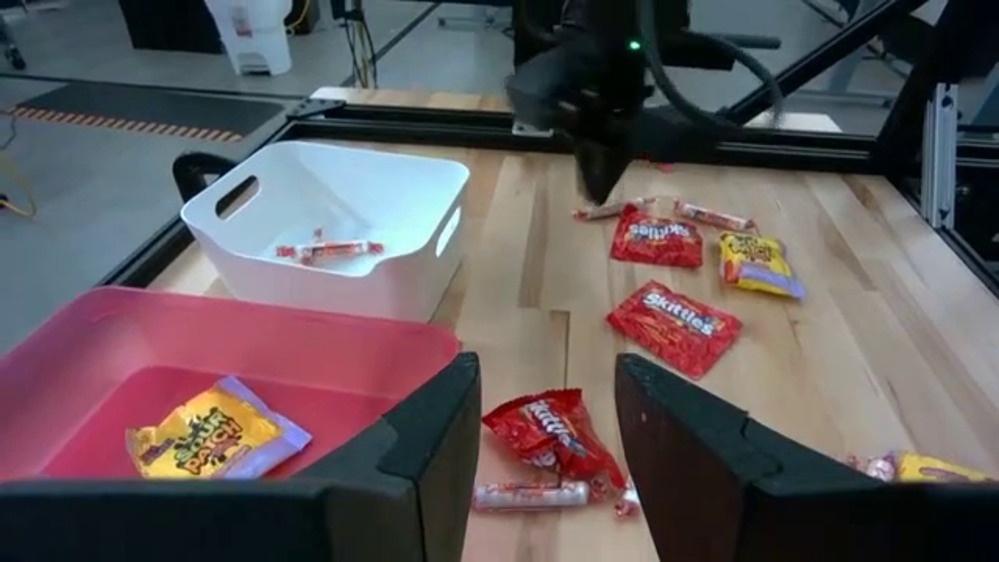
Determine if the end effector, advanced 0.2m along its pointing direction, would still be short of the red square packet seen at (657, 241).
Yes.
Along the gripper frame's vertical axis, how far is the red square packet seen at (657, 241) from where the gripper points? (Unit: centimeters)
Down by 6.5cm.
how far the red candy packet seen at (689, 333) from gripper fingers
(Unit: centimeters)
Around 30.8cm.
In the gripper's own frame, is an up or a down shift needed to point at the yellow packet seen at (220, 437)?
Down.
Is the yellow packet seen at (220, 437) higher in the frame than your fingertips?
No.
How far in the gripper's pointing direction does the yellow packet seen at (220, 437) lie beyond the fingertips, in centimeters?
Around 15.5cm.
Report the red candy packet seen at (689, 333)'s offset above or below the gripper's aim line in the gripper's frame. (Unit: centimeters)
Down by 11.1cm.
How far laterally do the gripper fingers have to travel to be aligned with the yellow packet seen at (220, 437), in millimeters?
Left by 181mm.
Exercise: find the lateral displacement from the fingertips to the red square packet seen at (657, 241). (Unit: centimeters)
Right by 13.0cm.
